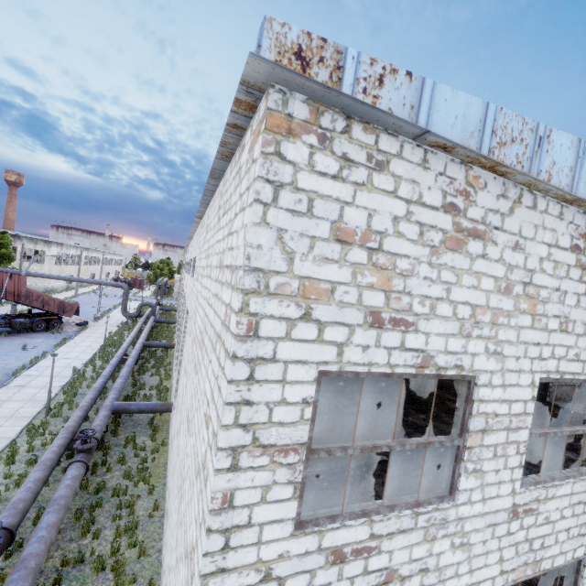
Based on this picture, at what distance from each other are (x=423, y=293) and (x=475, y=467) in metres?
3.22

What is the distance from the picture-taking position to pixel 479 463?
4.90 m

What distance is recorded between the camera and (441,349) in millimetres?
4363

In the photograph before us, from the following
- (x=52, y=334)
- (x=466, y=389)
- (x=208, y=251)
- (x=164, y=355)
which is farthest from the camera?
(x=52, y=334)

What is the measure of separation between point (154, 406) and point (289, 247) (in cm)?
1611

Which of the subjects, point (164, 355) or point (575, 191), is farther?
point (164, 355)

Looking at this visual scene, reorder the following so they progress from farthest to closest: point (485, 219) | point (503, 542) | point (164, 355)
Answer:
point (164, 355) → point (503, 542) → point (485, 219)

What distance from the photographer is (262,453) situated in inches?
136

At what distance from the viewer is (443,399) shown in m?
13.3

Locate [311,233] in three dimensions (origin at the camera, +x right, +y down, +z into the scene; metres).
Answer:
(0.22, -0.71, 3.45)

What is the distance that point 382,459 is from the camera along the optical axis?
7.49m

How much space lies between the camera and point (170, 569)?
6.25 meters

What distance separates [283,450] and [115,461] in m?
12.9

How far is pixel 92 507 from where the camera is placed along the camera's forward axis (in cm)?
1019

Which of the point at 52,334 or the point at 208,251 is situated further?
the point at 52,334

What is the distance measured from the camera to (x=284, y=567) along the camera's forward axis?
371cm

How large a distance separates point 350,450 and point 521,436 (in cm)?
359

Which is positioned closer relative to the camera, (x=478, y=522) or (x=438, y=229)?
(x=438, y=229)

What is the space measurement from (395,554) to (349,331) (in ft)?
11.7

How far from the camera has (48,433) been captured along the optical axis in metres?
13.9

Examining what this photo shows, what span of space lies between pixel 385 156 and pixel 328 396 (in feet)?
32.2

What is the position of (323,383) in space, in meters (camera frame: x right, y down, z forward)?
(1.37, 4.03, 13.09)

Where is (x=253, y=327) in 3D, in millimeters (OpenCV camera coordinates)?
(-447, 386, 3291)
